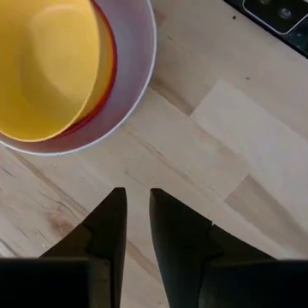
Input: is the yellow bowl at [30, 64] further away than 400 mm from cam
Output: no
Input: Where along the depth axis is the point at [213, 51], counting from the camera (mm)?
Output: 249
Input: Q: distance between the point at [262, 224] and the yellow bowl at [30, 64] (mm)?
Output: 245
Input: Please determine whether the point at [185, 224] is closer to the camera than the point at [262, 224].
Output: yes
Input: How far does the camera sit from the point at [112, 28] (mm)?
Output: 241
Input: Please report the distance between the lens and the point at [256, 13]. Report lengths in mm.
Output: 230
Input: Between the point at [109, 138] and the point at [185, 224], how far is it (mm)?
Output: 189
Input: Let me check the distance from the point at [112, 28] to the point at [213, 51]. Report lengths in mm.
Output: 90
